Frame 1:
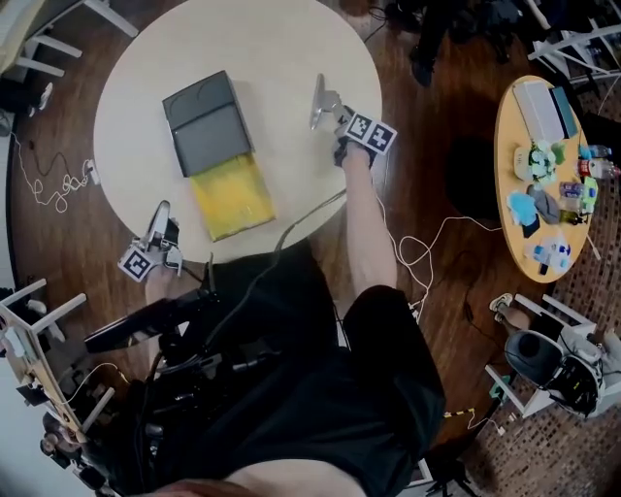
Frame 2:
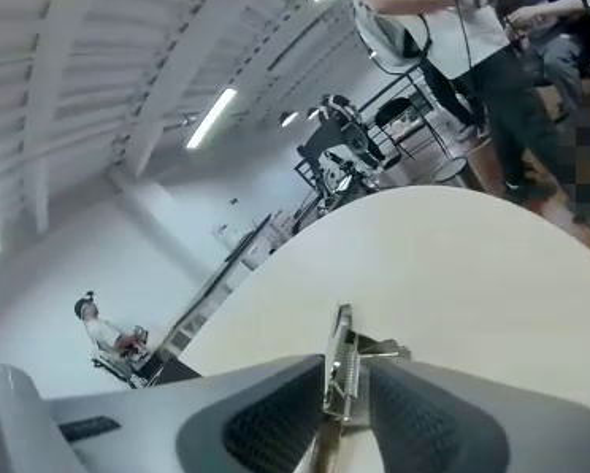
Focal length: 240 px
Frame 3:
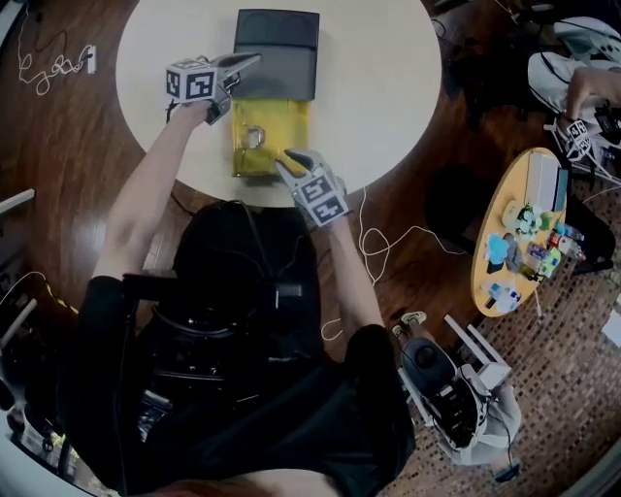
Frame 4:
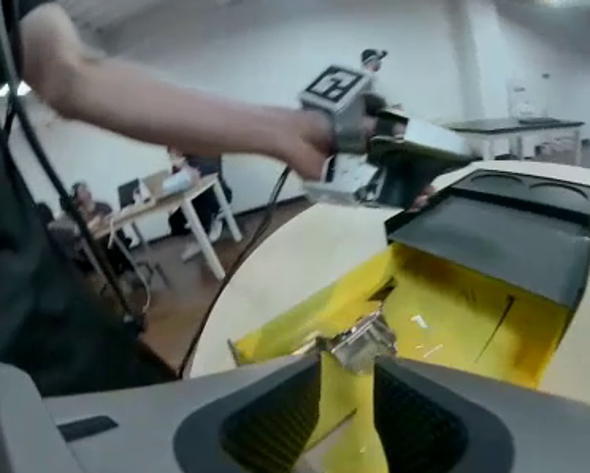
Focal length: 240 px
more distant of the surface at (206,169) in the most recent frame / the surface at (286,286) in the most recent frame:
the surface at (206,169) in the most recent frame
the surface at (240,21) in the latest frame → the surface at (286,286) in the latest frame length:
318 cm
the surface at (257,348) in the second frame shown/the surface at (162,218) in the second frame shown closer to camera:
the surface at (257,348) in the second frame shown
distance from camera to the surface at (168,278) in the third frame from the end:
332 cm
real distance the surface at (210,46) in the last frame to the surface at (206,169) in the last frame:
144 cm
